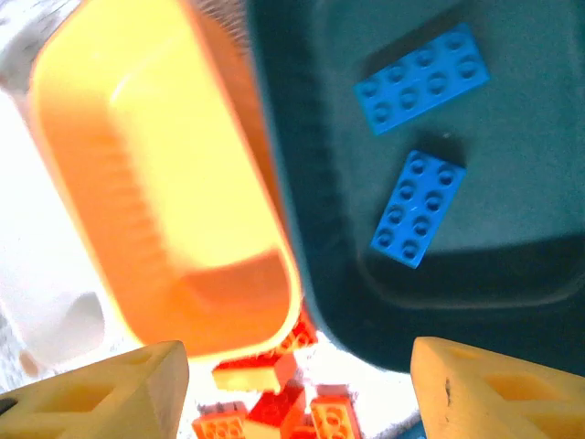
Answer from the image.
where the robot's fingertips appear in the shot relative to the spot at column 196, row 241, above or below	below
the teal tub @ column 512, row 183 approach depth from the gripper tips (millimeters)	121
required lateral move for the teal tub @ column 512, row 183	right
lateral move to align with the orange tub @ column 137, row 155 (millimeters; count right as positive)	-134
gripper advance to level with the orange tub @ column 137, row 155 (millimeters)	230
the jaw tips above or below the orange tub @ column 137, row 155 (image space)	below
